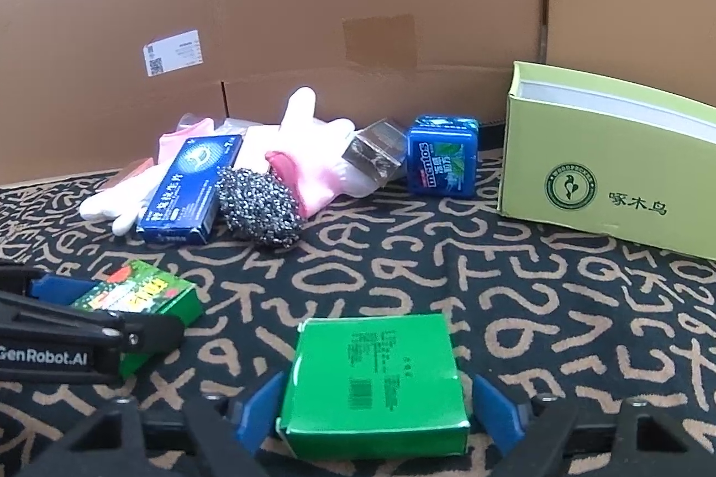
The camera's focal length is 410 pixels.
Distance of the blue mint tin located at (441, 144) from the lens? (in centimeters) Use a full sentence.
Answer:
The blue mint tin located at (441, 144) appears at a camera distance of 29.4 cm.
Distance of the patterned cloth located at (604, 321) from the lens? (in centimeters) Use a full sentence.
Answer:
The patterned cloth located at (604, 321) appears at a camera distance of 18.7 cm.
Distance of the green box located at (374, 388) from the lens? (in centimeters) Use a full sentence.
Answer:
The green box located at (374, 388) appears at a camera distance of 13.2 cm.
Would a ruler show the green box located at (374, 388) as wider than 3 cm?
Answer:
yes
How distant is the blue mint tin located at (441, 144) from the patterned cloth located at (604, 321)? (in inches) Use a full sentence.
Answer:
Going straight from the patterned cloth located at (604, 321) to the blue mint tin located at (441, 144) covers 6.9 in.
